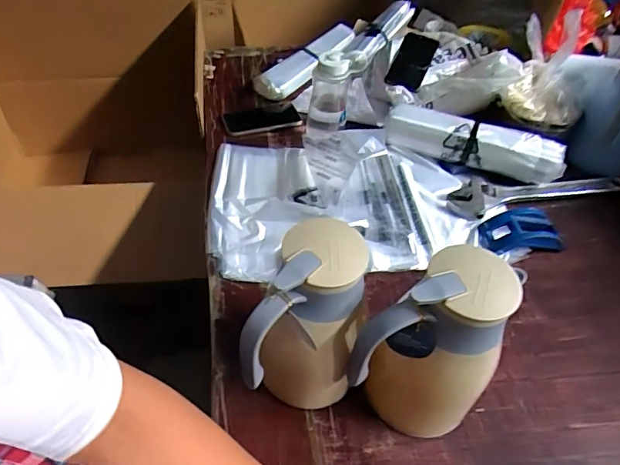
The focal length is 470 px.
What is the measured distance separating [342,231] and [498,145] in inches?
20.65

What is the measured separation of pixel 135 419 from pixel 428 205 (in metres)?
0.670

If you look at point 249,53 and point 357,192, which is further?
point 249,53

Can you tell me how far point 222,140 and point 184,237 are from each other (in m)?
0.262

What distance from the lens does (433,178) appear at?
90.5 cm

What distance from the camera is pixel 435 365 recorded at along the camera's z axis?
0.539 meters

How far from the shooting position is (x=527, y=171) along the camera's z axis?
88.1cm

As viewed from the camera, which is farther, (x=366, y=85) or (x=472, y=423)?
(x=366, y=85)

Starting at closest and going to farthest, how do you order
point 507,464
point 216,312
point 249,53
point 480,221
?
point 507,464 → point 216,312 → point 480,221 → point 249,53

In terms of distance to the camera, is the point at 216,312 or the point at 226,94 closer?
the point at 216,312

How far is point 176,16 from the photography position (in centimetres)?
130.8

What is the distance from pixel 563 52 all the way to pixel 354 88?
15.02 inches

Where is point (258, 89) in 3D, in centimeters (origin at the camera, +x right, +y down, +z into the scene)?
(-11.8, -32.4, 106.1)

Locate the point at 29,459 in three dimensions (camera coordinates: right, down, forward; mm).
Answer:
(-147, 119, 237)

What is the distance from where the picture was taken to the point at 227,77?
114.5cm

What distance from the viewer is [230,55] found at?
123.1 centimetres

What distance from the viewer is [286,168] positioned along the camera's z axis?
0.927 meters

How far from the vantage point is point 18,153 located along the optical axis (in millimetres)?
1597

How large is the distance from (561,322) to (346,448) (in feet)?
1.286

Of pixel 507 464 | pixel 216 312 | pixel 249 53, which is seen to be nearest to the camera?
pixel 507 464

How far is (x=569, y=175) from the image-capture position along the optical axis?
0.924 metres

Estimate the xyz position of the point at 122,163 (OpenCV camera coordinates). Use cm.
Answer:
(-63.8, -23.5, 156.1)

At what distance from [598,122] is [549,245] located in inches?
11.72
